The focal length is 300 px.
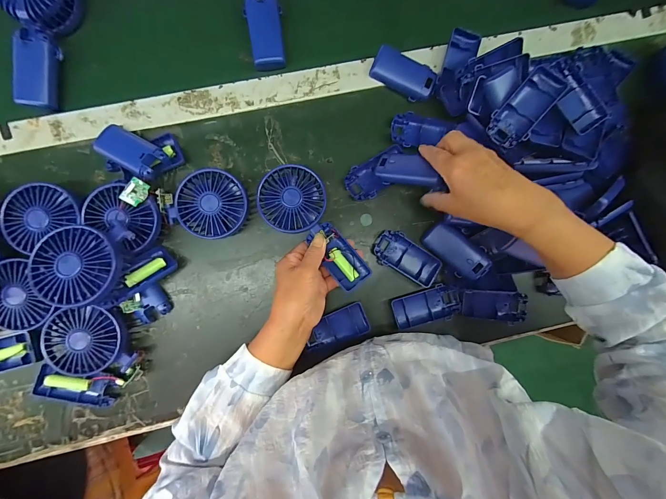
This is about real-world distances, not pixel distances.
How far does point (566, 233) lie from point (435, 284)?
0.171 metres

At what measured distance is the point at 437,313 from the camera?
428 mm

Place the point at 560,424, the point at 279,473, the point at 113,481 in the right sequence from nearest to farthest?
the point at 560,424, the point at 279,473, the point at 113,481

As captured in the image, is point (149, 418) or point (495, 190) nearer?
point (495, 190)

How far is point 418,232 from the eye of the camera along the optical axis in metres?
0.435

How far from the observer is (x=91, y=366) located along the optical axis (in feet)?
1.233

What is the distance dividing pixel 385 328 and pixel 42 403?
47.3cm

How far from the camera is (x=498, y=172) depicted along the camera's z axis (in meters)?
0.305

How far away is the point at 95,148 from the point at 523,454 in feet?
1.738

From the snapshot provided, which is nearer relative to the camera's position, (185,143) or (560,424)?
(560,424)

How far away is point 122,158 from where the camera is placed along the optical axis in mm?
378

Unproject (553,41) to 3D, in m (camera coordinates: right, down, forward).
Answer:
(0.310, -0.292, 0.425)

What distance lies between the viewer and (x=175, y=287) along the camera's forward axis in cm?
41.7

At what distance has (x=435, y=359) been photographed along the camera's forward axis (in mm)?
306

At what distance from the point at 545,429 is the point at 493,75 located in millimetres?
379

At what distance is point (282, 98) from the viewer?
41.6 cm

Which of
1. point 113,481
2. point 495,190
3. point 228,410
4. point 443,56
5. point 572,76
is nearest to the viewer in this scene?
point 495,190

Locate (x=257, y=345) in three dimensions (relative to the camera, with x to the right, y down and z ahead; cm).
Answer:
(-8.7, 11.1, 34.9)

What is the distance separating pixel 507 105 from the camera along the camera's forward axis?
0.368 metres

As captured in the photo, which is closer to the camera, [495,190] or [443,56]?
[495,190]

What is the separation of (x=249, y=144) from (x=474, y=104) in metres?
0.302

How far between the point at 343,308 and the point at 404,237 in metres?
0.131

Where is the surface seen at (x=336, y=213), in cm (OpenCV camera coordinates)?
(0.4, -5.2, 43.1)
